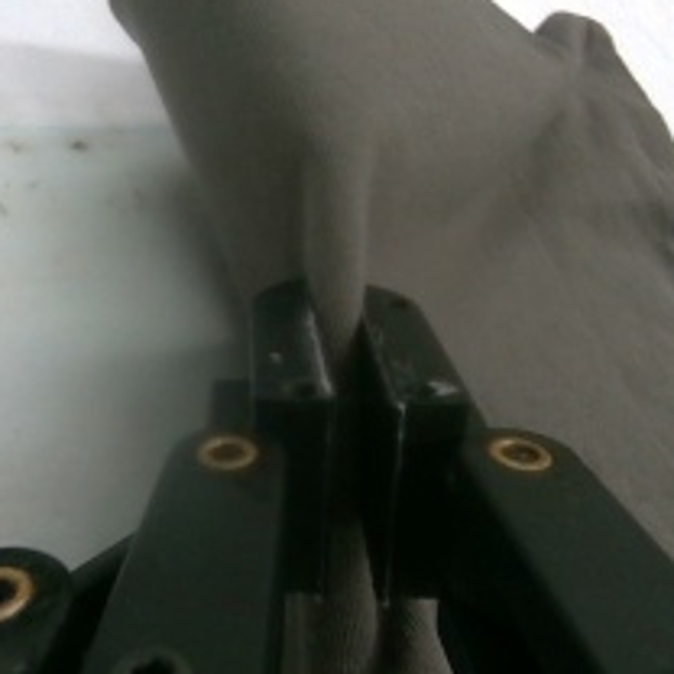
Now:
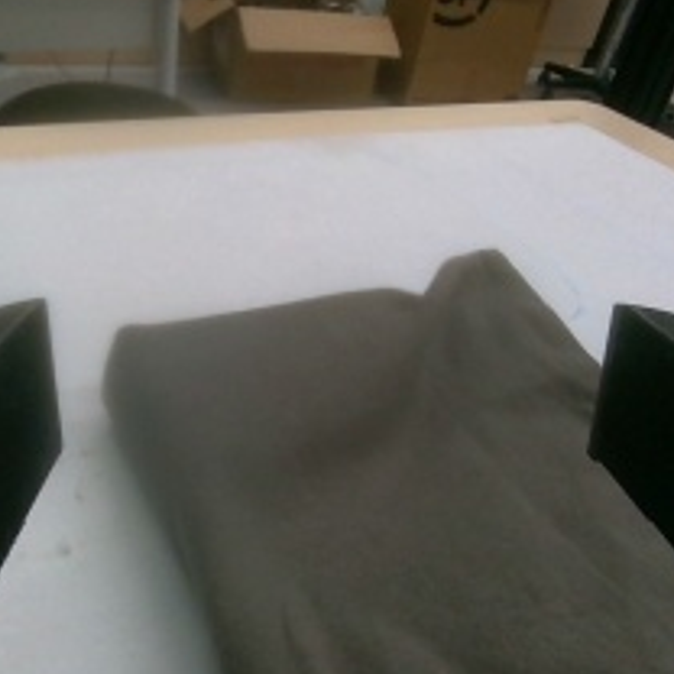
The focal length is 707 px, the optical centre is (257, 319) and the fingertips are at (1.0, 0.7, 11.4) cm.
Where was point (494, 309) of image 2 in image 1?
[590, 95]
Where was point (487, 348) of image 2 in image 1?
[579, 139]
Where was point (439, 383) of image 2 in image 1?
[516, 166]
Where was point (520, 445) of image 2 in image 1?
[592, 272]
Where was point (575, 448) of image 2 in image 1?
[651, 294]
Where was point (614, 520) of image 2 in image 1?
out of view
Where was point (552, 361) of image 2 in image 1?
[651, 179]
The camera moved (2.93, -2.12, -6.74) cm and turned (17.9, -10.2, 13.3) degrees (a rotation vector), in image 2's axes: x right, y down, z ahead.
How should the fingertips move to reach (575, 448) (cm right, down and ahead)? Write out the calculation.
Same point in image 1: (651, 294)
Lens distortion: small
Corrected for the turn = (651, 294) rotated by (-17.9, 10.2, -13.3) degrees = (853, 408)
Parallax in x = 853 - 575 = 278 px
Pixels from centre = 853 - 257 = 596 px
Depth = (focal length * move right - pixels from centre * move ahead) / parallax = (707 * 2.93 - 596 * (-6.74)) / 278 = (2071.51 - (-4017.04)) / 278 = 6088.55 / 278 = 21.9 cm
Right of the camera = (x - centre x) * depth / focal length = (575 - 257) * 21.9 / 707 = 9.9 cm
Down from the camera = (y - centre y) * depth / focal length = (448 - 319) * 21.9 / 707 = 4.0 cm
Offset = (right, down, depth) - fingertips = (9.9, 4.0, 21.9) - (1.0, 0.7, 11.4) = (8.9, 3.3, 10.5) cm
Would closing now pinch that exact spot? no
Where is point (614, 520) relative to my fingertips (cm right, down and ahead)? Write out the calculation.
Same point in image 1: out of view, so can't triangulate
Depth by eye ≈ 21.0 cm
Right of the camera = (x - centre x) * depth / focal length = (614 - 257) * 21.0 / 707 = 10.6 cm
Down from the camera = (y - centre y) * depth / focal length = (520 - 319) * 21.0 / 707 = 6.0 cm
Offset = (right, down, depth) - fingertips = (10.6, 6.0, 21.0) - (1.0, 0.7, 11.4) = (9.6, 5.3, 9.6) cm
Would closing now pinch that exact spot? no
